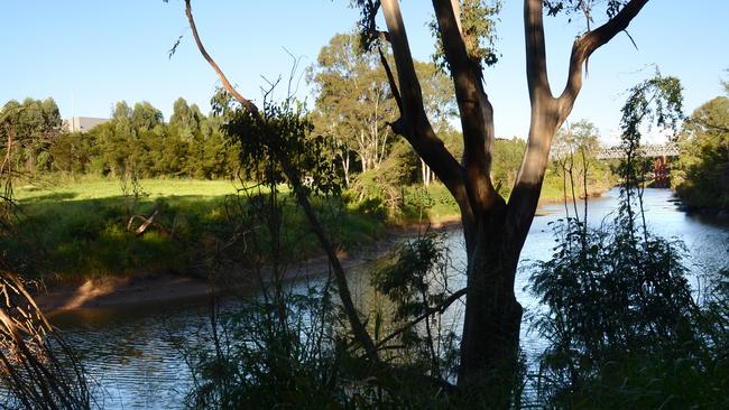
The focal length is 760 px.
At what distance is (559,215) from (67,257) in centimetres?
1726

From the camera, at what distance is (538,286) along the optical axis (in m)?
5.34

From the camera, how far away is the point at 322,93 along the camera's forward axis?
92.3 ft

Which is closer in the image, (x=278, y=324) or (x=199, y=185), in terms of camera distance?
(x=278, y=324)

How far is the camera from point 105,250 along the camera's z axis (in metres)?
15.0

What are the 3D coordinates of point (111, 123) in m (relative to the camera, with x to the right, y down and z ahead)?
(-10.48, -3.37, 31.50)

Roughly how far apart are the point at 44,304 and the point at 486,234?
10290 mm

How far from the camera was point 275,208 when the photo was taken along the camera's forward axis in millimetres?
4473

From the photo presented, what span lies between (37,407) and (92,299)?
11.4 meters

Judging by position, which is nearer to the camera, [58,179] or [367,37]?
[58,179]

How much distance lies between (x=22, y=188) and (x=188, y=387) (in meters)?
1.99

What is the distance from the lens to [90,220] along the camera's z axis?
15.7 meters

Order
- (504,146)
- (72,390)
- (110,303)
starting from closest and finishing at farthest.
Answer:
(72,390)
(110,303)
(504,146)

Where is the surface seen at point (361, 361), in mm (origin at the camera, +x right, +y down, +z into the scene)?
(-14, 761, 3697)

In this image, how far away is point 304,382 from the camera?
3082 millimetres

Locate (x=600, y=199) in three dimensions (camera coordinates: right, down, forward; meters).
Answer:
(12.31, -0.26, 39.62)

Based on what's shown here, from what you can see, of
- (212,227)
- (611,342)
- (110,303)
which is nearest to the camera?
(611,342)

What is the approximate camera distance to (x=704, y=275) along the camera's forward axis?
660 cm

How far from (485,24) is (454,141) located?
1070 inches

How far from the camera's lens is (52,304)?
13.4m

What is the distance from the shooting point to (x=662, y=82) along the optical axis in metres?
6.70

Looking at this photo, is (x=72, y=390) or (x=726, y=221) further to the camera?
(x=726, y=221)

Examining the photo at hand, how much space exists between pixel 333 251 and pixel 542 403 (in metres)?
1.97
